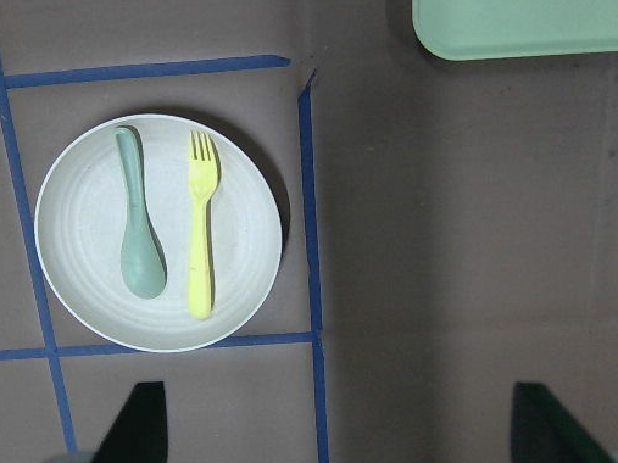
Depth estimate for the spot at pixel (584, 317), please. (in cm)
51.1 cm.
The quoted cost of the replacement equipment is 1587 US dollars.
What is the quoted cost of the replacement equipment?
1587 US dollars
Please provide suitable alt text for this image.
Two pastel utensils rest on a round white plate upon a grey-brown surface marked with blue tape.
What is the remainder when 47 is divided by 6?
The remainder is 5.
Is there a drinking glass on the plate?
No, there is no drinking glass on the plate.
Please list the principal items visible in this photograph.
The photograph shows a white plate, a pale green utensil, a yellow fork, blue tape lines and part of a light green object at the upper edge.
